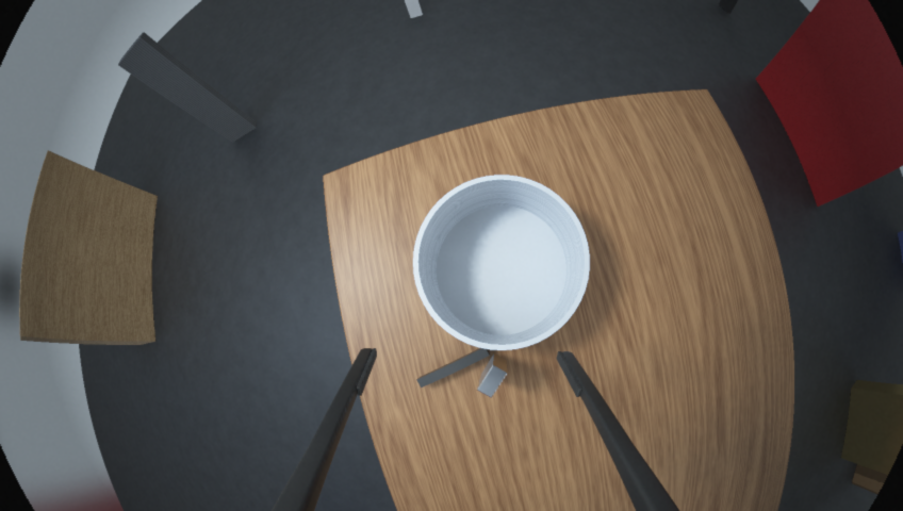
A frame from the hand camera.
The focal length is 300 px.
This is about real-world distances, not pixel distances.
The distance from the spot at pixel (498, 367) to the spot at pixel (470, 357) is 2 in.
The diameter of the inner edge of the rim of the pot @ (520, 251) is 5 in.
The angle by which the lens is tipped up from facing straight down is 13°.
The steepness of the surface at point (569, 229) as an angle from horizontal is 89°.
